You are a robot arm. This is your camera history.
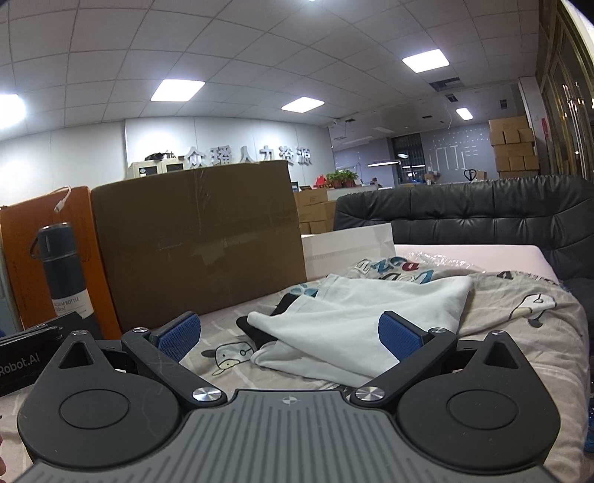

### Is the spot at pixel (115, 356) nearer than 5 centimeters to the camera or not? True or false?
false

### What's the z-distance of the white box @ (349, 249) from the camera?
67.2 centimeters

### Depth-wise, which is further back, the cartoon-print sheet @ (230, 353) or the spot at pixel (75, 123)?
the spot at pixel (75, 123)

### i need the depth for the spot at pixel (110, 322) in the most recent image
37.0 centimeters

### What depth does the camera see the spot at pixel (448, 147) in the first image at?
499.1 centimeters

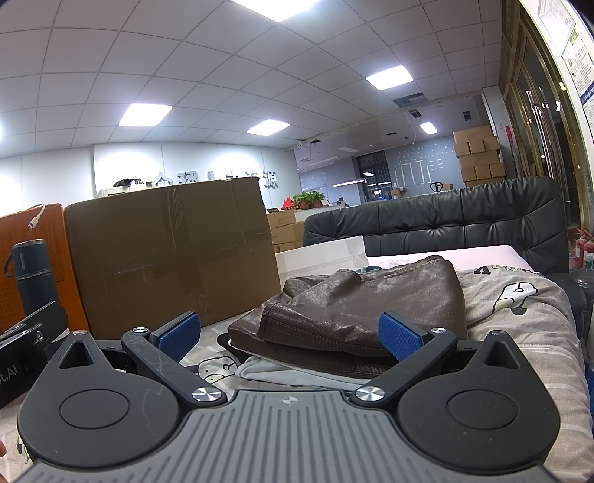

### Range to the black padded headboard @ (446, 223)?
146.1 centimeters

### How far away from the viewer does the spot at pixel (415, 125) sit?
475.5 centimeters

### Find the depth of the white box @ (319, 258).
68.1 centimeters

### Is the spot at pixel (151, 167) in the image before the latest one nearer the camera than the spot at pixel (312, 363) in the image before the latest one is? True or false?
false

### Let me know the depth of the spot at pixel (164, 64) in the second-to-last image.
219.9 centimeters

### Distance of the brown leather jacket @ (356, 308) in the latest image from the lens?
26.3 centimeters

